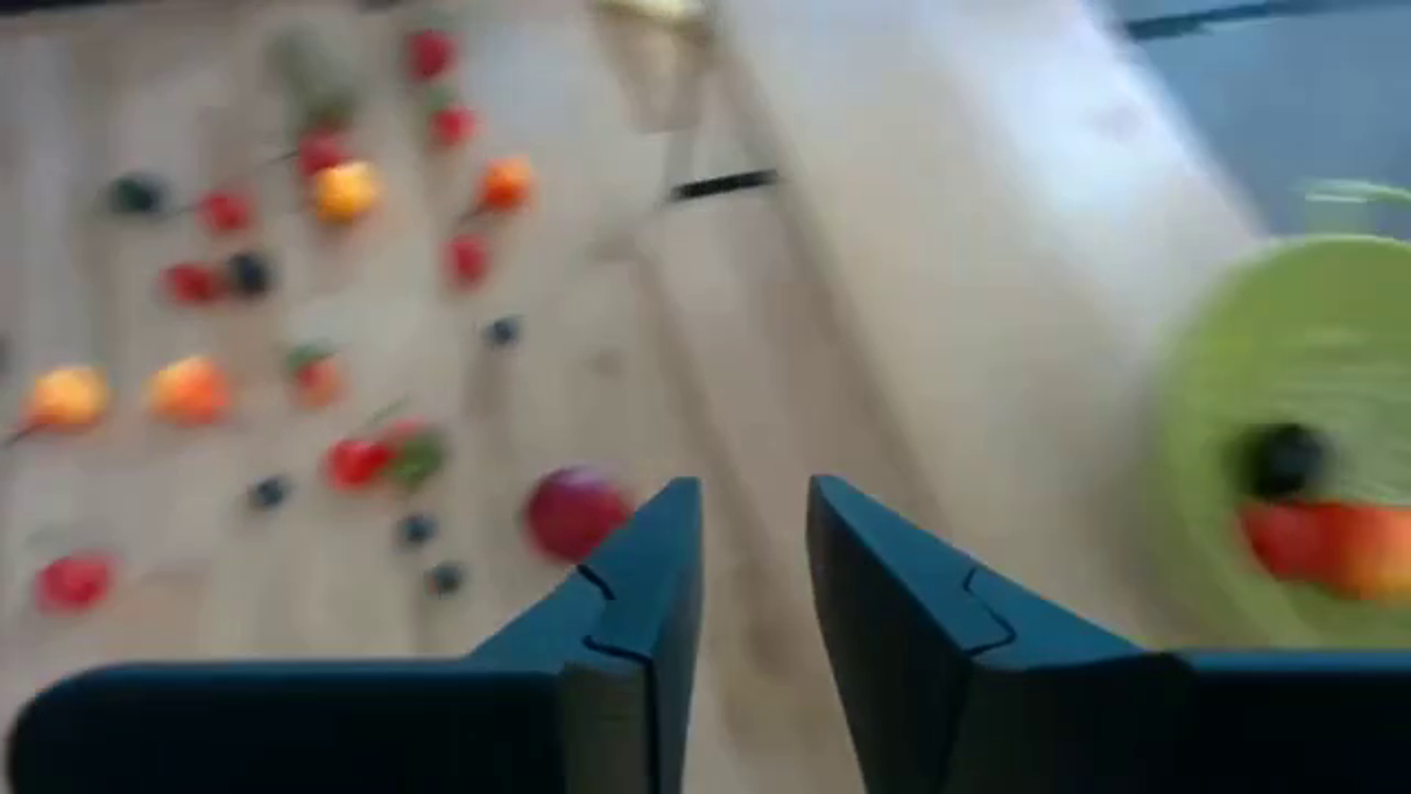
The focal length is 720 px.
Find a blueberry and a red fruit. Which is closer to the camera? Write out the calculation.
Blueberry: pixel (1286, 451), depth ≈ 23.5 cm
Red fruit: pixel (576, 508), depth ≈ 34.4 cm
Compare the depths: 23.5 < 34.4
Closer to the camera: blueberry
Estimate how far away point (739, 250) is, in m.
0.459
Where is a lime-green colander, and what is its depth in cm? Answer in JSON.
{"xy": [1295, 342], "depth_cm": 24.1}
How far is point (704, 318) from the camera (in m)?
0.435
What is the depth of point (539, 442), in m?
0.394
